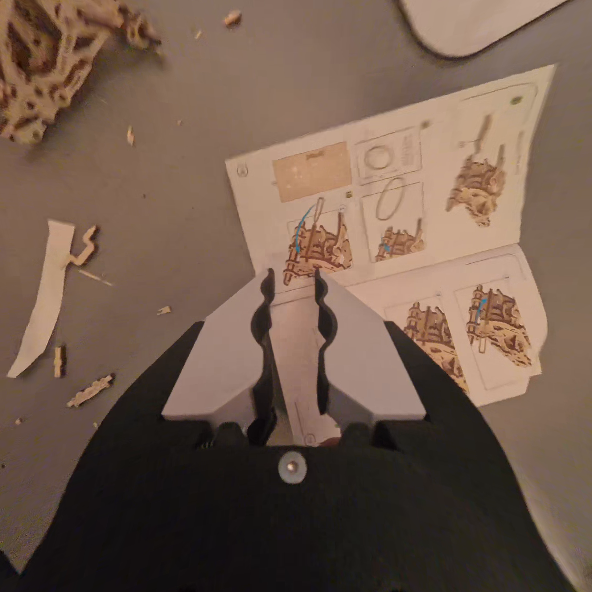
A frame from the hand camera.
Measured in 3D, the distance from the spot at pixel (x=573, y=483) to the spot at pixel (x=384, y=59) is 30.1 cm.
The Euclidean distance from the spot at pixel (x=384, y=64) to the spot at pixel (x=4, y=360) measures 29.5 cm.
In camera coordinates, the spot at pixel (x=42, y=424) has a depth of 15.8 cm.
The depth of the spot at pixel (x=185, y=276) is 15.5 cm.
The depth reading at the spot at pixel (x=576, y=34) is 14.9 cm.
